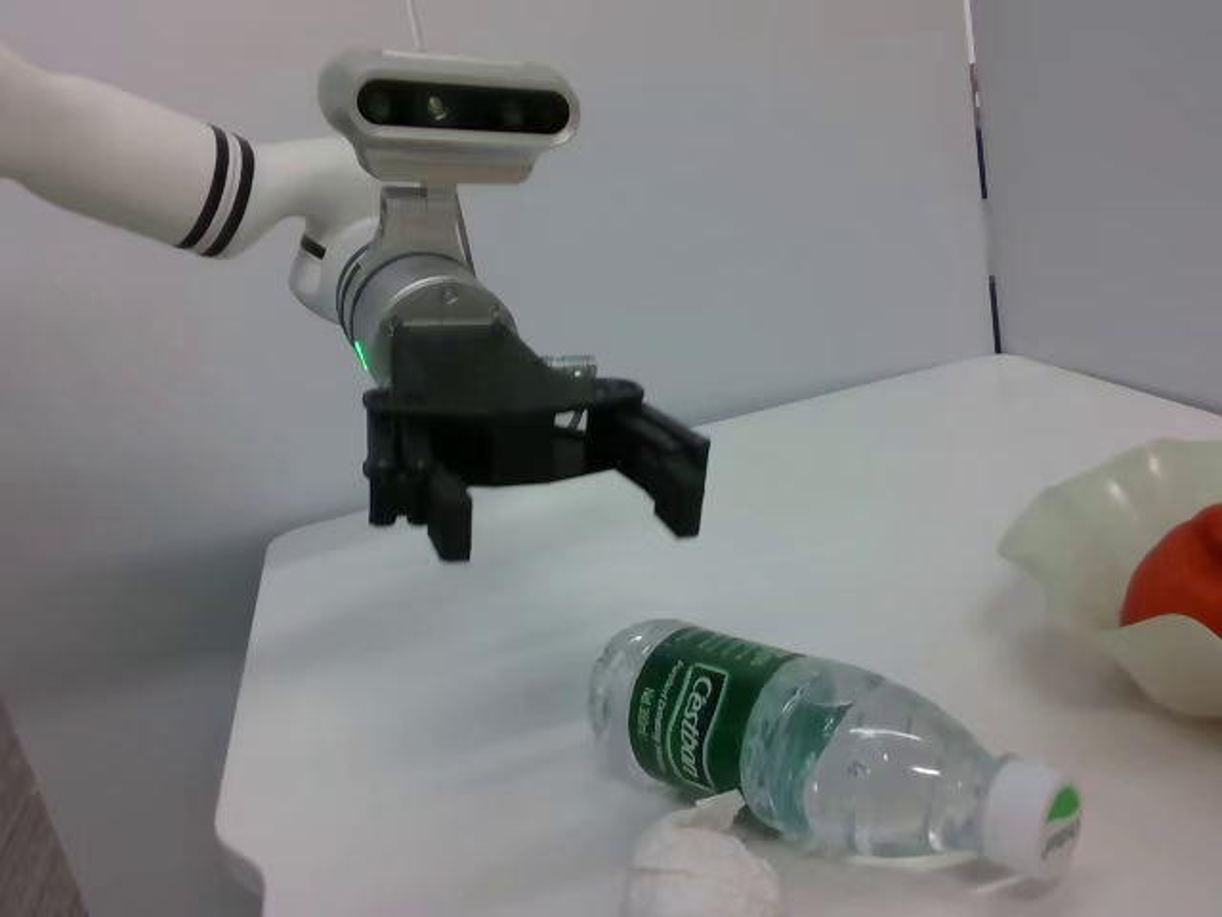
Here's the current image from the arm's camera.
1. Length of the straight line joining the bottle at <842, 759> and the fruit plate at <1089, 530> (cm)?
19.8 centimetres
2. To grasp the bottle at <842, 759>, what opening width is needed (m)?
0.061 metres
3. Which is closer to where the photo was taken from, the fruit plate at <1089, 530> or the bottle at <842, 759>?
the bottle
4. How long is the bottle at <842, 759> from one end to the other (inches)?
7.0 inches
